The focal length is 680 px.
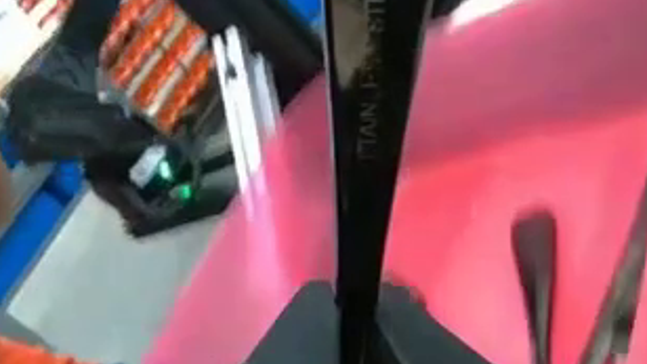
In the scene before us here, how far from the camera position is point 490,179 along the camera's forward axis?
0.286 m

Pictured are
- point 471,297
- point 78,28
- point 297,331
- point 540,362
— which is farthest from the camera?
point 78,28

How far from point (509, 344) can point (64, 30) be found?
1.278 ft

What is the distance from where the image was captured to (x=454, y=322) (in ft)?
0.794

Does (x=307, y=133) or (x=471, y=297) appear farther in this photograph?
(x=307, y=133)

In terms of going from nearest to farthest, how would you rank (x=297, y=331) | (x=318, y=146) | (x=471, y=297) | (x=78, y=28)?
(x=297, y=331)
(x=471, y=297)
(x=318, y=146)
(x=78, y=28)

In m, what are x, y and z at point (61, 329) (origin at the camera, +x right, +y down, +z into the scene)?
(-0.923, 0.519, 2.335)

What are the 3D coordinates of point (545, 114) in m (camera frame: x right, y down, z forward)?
(0.085, -0.026, 0.269)

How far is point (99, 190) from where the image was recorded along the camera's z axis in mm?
527

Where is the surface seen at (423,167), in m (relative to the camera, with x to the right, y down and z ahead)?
(0.046, -0.007, 0.323)

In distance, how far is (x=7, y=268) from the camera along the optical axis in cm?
228.8

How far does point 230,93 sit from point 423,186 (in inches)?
4.11

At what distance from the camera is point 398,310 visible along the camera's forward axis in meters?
0.093

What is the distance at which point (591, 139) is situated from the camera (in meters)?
0.258

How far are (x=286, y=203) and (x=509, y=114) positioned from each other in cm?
10.0

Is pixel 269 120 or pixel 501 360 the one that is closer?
pixel 501 360

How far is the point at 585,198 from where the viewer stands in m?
0.240

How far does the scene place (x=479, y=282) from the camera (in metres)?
0.248

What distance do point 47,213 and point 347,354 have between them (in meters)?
2.486

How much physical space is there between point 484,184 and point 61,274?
244.2cm

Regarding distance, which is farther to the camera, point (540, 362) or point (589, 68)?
point (589, 68)

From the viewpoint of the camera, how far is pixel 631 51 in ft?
0.763

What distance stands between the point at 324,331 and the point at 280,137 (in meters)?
0.232
